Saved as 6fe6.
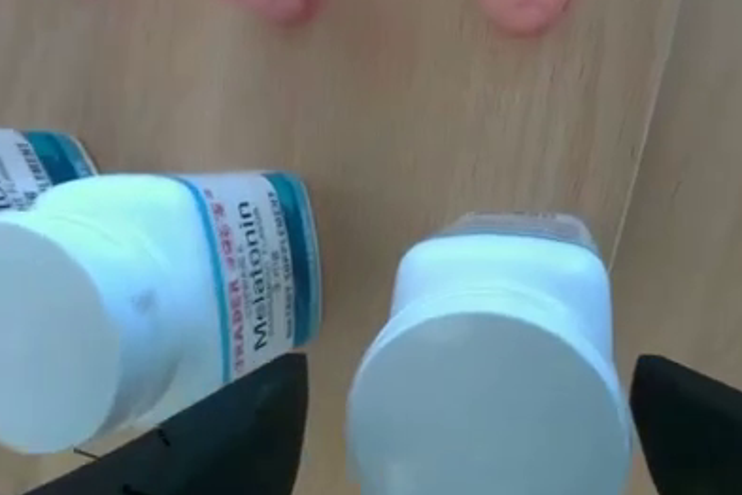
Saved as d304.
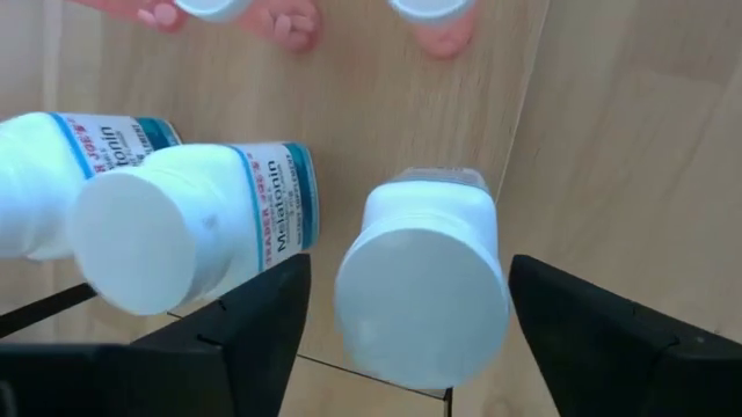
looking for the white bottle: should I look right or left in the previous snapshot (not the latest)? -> left
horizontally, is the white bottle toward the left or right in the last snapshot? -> left
